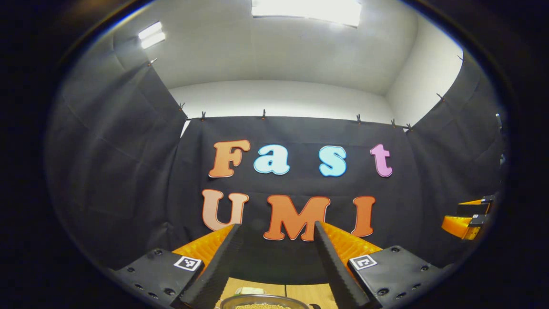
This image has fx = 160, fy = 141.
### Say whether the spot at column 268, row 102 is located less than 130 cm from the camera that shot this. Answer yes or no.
No

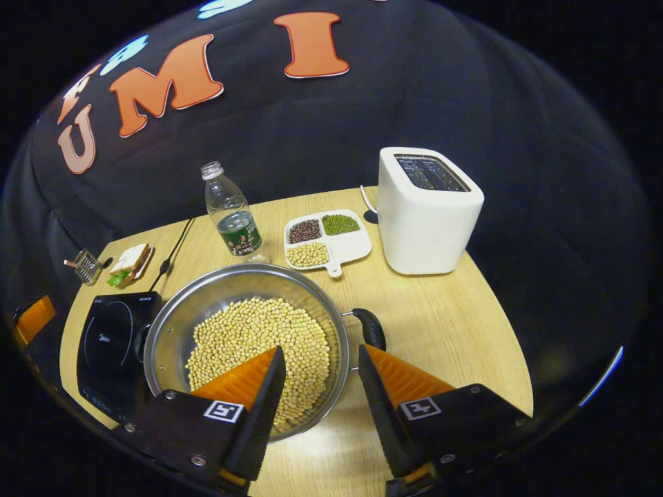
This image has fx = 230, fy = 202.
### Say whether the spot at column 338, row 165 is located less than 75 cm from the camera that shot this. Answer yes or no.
Yes

